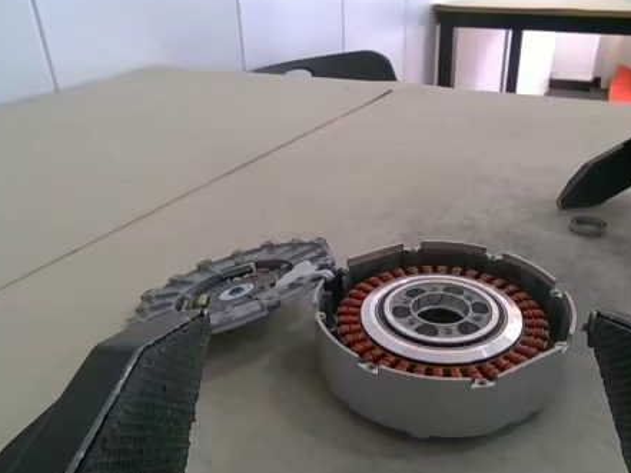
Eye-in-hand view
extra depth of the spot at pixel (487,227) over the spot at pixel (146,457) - 10.0 inches
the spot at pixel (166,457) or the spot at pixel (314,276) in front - The spot at pixel (166,457)
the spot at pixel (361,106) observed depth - 24.6 inches
